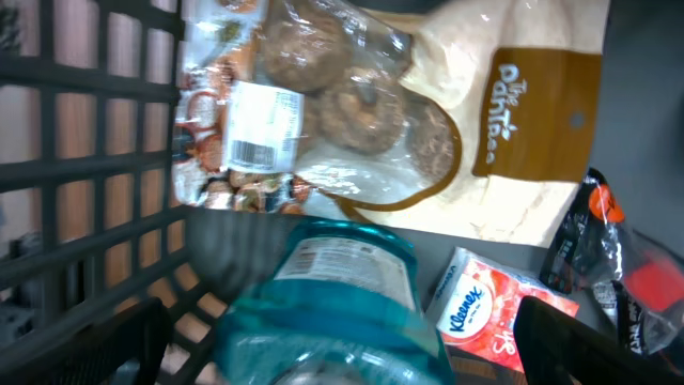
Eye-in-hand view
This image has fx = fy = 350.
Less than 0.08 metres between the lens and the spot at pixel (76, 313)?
No

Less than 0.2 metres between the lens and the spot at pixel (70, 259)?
Yes

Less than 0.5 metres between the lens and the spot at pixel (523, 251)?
Yes

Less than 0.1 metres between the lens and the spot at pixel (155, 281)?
No

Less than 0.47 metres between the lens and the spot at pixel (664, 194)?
Yes

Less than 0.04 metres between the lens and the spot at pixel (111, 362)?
No

